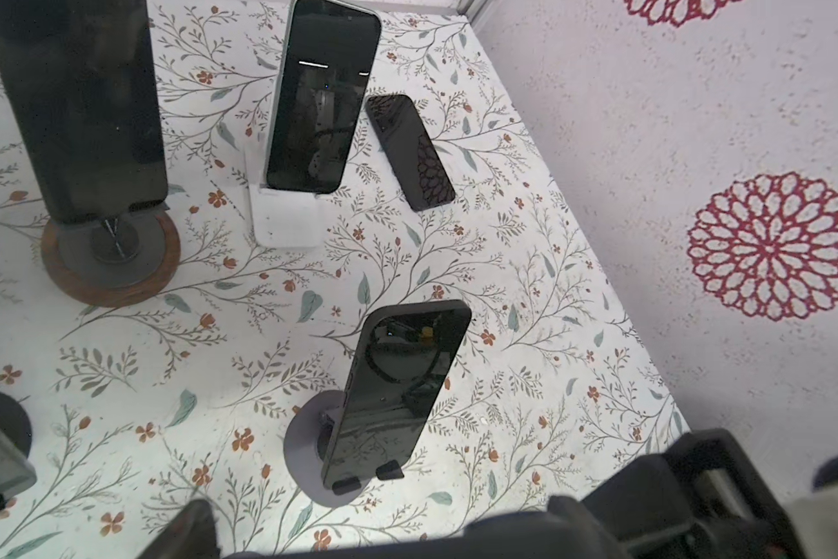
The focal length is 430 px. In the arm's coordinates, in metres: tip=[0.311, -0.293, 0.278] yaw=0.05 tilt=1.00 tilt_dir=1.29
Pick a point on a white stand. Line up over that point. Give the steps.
White stand: at (285, 213)
Spot straight below the gripper: (380, 525)
Error right in the image ≈ 0.031 m (measured parallel to the ground, though from here the point appears left of the landing spot)
Error up in the image ≈ 0.240 m
Image right, in the arm's axes = (cos(yaw), sin(yaw)) = (cos(0.05), sin(0.05)) = (0.999, 0.050)
Image up, in the arm's axes = (-sin(yaw), cos(yaw)) = (-0.050, 0.999)
Move = error right × image right + error up × image up = 0.031 × (0.999, 0.050) + 0.240 × (-0.050, 0.999) = (0.019, 0.241) m
Target = tip + move = (0.311, -0.293) + (0.019, 0.241) = (0.330, -0.052) m
Distance to move = √(0.019² + 0.241²) = 0.242 m
Lined up to begin with (within 0.02 m)? 0.242 ≥ 0.02, so no
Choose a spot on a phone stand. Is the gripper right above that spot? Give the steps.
Phone stand: at (113, 258)
Spot straight below the gripper: (380, 525)
Error right in the image ≈ -0.096 m
Error up in the image ≈ 0.163 m
Image right, in the arm's axes = (cos(yaw), sin(yaw)) = (cos(0.05), sin(0.05)) = (0.999, 0.050)
Image up, in the arm's axes = (-sin(yaw), cos(yaw)) = (-0.050, 0.999)
Move = error right × image right + error up × image up = -0.096 × (0.999, 0.050) + 0.163 × (-0.050, 0.999) = (-0.104, 0.158) m
Target = tip + move = (0.311, -0.293) + (-0.104, 0.158) = (0.207, -0.135) m
Distance to move = √((-0.104)² + 0.158²) = 0.189 m
Lined up (within 0.02 m)? 0.189 ≥ 0.02, so no
